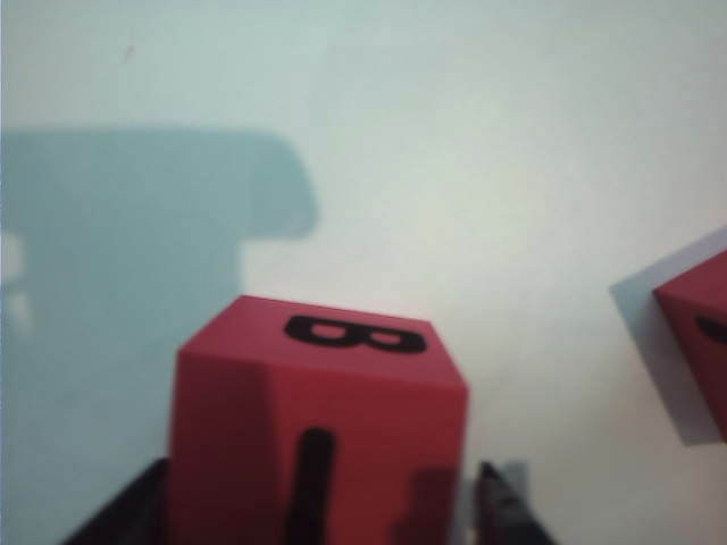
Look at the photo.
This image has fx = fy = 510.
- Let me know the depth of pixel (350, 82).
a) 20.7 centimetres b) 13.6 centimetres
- b)
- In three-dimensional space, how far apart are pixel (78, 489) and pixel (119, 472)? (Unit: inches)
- 0.5 inches
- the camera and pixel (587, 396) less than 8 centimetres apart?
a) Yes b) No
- b)
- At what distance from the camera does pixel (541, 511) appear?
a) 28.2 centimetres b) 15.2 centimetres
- b)
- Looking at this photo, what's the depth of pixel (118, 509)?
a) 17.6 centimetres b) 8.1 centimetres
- b)
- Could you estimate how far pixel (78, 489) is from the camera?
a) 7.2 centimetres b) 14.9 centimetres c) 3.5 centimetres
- b)
